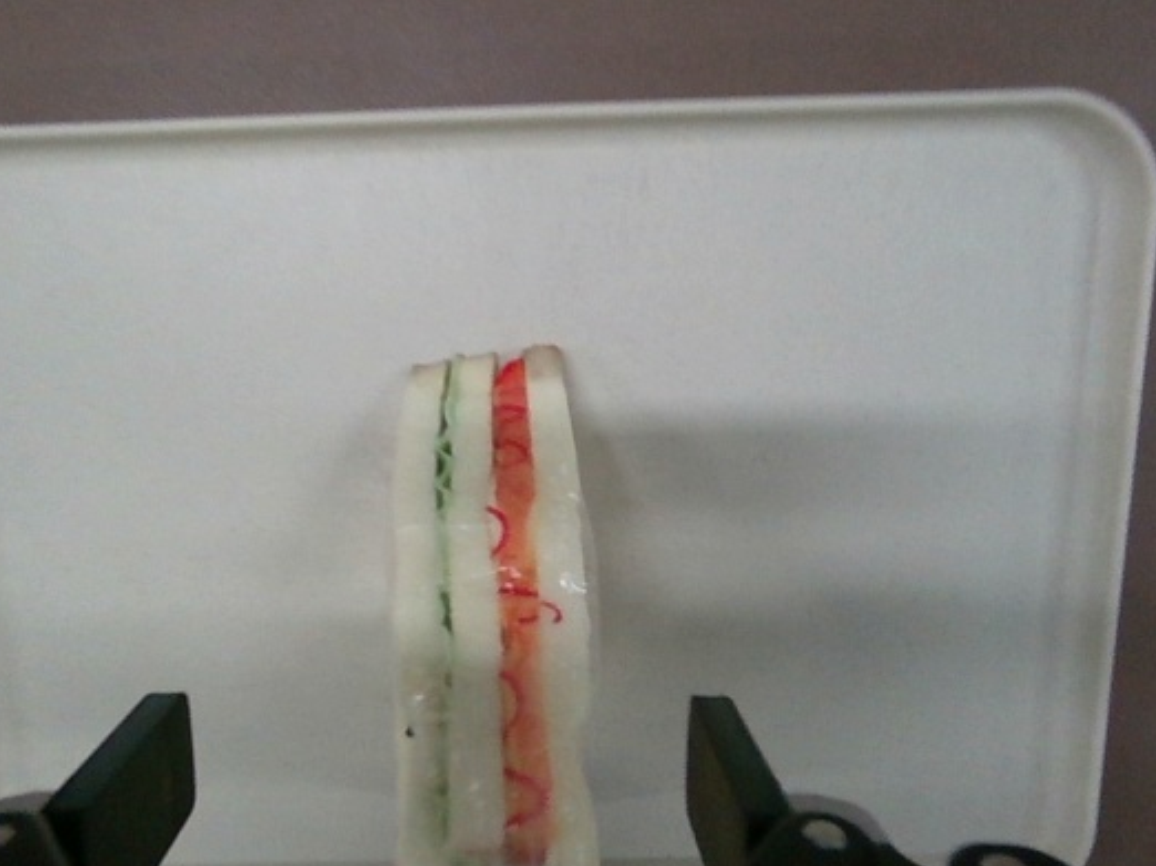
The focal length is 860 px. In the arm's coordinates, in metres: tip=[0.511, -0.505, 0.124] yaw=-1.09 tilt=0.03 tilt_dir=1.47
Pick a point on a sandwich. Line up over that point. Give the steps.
Sandwich: pixel (497, 625)
Where the gripper would land: (467, 610)
Gap right in the picture ≈ 0.007 m
Gap up in the picture ≈ -0.004 m
Picture right, in the arm's axes = (cos(yaw), sin(yaw)) = (cos(-1.09), sin(-1.09)) = (0.462, -0.887)
Picture up, in the arm's axes = (-sin(yaw), cos(yaw)) = (0.887, 0.462)
Move = gap right × picture right + gap up × picture up = 0.007 × (0.462, -0.887) + (-0.004) × (0.887, 0.462) = (0.000, -0.008) m
Goal = tip + move = (0.511, -0.505) + (0.000, -0.008) = (0.511, -0.513) m
Distance to move = √(0.000² + (-0.008)²) = 0.008 m
Already lined up (within 0.02 m)? 0.008 < 0.02, so yes
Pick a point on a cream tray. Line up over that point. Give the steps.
Cream tray: pixel (129, 357)
Where the gripper would land: (467, 610)
Gap right in the picture ≈ -0.108 m
Gap up in the picture ≈ 0.062 m
Picture right, in the arm's axes = (cos(yaw), sin(yaw)) = (cos(-1.09), sin(-1.09)) = (0.462, -0.887)
Picture up, in the arm's axes = (-sin(yaw), cos(yaw)) = (0.887, 0.462)
Move = gap right × picture right + gap up × picture up = -0.108 × (0.462, -0.887) + 0.062 × (0.887, 0.462) = (0.005, 0.124) m
Goal = tip + move = (0.511, -0.505) + (0.005, 0.124) = (0.516, -0.381) m
Distance to move = √(0.005² + 0.124²) = 0.124 m
Already lined up (within 0.02 m)? 0.124 ≥ 0.02, so no
